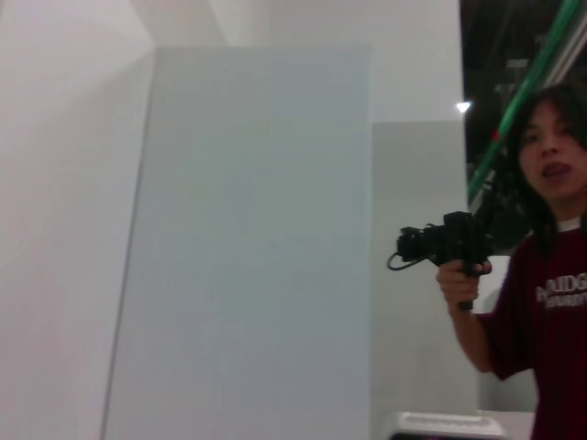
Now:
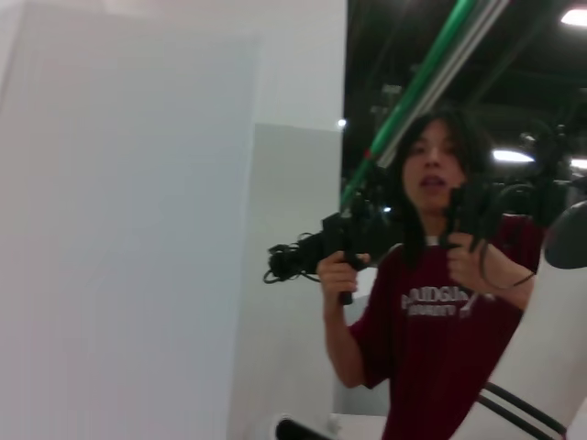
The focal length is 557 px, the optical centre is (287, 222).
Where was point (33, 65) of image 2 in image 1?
[169, 102]
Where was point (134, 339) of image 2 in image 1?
[276, 342]
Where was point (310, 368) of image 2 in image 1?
[449, 363]
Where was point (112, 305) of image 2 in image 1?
[254, 311]
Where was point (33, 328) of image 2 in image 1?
[189, 335]
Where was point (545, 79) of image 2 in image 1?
out of view
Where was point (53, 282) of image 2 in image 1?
[202, 293]
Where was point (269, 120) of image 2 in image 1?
[385, 117]
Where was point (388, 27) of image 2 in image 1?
[506, 0]
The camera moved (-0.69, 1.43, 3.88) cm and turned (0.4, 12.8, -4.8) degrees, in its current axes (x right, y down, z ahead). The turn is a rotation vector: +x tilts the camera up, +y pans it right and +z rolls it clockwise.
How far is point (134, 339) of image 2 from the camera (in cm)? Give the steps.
In image 1: (276, 342)
Lens distortion: small
With the camera's turn undone = (276, 342) rotated by (-0.4, -12.8, 4.8) degrees = (138, 343)
Disparity in x = 138 - 134 = 4 px, too small to triangulate
Depth by eye ~ 80.1 cm
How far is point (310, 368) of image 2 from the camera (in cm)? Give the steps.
In image 1: (449, 363)
Lens distortion: small
With the camera's turn undone = (449, 363) rotated by (-0.4, -12.8, 4.8) degrees = (309, 370)
Disparity in y = 370 - 368 = 2 px, too small to triangulate
Depth by eye ~ 189.4 cm
